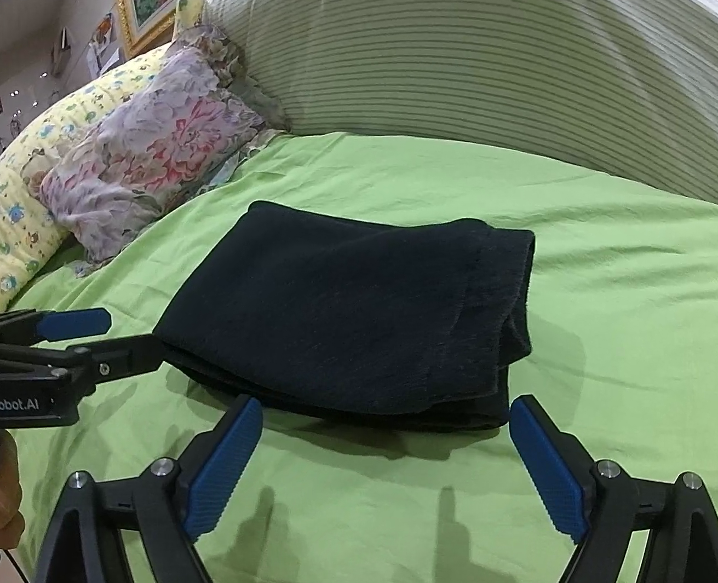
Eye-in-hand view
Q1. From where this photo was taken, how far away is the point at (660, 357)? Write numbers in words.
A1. Seventeen centimetres

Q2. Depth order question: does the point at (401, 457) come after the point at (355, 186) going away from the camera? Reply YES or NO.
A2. NO

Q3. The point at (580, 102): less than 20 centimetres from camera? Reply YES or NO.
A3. NO

